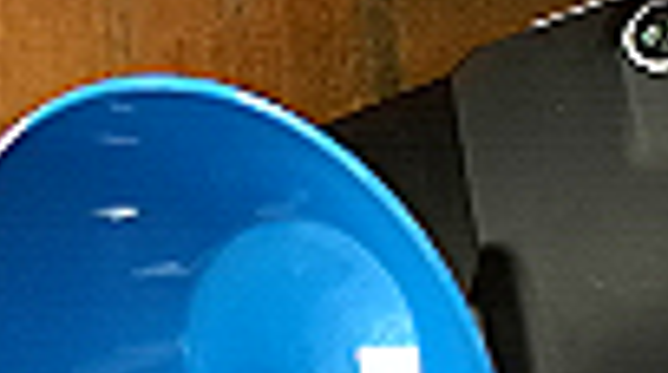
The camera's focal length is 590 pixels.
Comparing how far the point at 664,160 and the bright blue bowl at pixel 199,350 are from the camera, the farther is the point at 664,160.
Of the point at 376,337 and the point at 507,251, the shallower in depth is the point at 376,337.
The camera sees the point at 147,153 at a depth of 15.5 cm.
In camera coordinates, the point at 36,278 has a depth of 16.6 cm.
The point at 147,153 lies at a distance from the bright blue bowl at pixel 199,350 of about 7.2 cm.
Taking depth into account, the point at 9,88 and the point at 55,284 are 146.5 cm apart.
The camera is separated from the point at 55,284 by 16.9 cm.
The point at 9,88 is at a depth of 145.4 cm.
